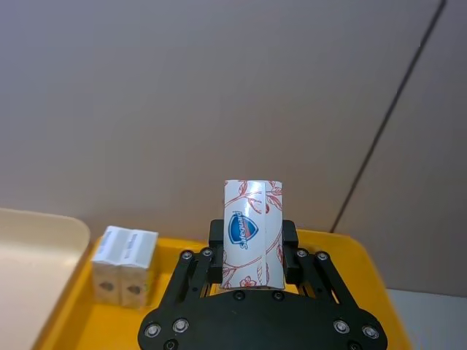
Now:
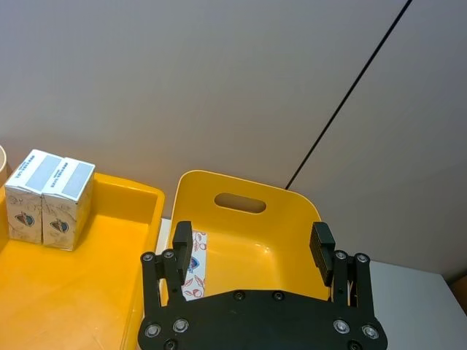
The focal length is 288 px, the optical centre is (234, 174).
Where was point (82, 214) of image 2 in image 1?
[151, 276]
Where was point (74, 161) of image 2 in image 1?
[140, 232]
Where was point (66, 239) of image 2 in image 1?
[139, 300]
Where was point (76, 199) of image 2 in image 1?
[146, 266]
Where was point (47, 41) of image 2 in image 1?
[115, 142]
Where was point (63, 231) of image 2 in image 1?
[137, 294]
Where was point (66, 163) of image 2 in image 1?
[135, 235]
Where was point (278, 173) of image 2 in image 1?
[318, 218]
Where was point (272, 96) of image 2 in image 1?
[301, 155]
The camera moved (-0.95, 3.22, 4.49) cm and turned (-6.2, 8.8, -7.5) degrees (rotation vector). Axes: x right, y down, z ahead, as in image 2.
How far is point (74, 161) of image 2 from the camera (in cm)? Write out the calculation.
Match in image 1: (140, 232)
Lens distortion: small
Without the rotation = (140, 232) rotated by (6.2, -8.8, 7.5) degrees = (85, 187)
Disparity in y = 187 - 161 = 26 px
Pixels from centre = 187 - 174 = 13 px
Depth = (focal length · move down - pixels from centre · move ahead) / disparity = (288 · 3.22 - 13 · 4.49) / 26 = (927.36 - 58.37) / 26 = 868.99 / 26 = 33.4 cm
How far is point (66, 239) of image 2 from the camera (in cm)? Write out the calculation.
Match in image 1: (139, 300)
Lens distortion: small
Without the rotation = (139, 300) rotated by (6.2, -8.8, 7.5) degrees = (77, 255)
Disparity in y = 255 - 239 = 16 px
Pixels from centre = 255 - 174 = 81 px
Depth = (focal length · move down - pixels from centre · move ahead) / disparity = (288 · 3.22 - 81 · 4.49) / 16 = (927.36 - 363.69) / 16 = 563.67 / 16 = 35.2 cm
